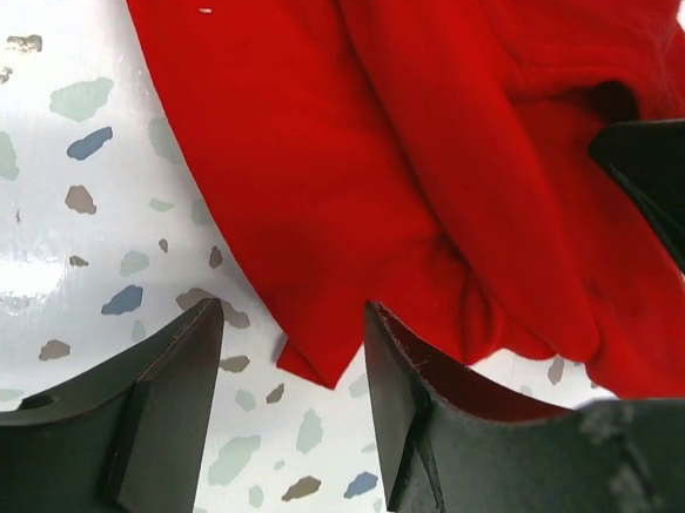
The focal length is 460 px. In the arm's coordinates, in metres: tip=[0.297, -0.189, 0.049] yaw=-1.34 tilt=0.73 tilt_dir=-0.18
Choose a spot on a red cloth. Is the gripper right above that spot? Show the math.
Red cloth: at (385, 119)
Going straight down, the gripper lands at: (269, 286)
Offset right in the image ~ 0.046 m
Offset up in the image ~ 0.064 m
Image right, in the arm's axes = (cos(yaw), sin(yaw)) = (cos(-1.34), sin(-1.34)) = (0.229, -0.973)
Image up, in the arm's axes = (-sin(yaw), cos(yaw)) = (0.973, 0.229)
Move = offset right * image right + offset up * image up = 0.046 * (0.229, -0.973) + 0.064 * (0.973, 0.229) = (0.073, -0.030) m
Goal = tip + move = (0.297, -0.189) + (0.073, -0.030) = (0.370, -0.219) m
Length of the move = sqrt(0.073**2 + (-0.030)**2) = 0.079 m
Lined up (within 0.02 m)? 0.079 >= 0.02, so no
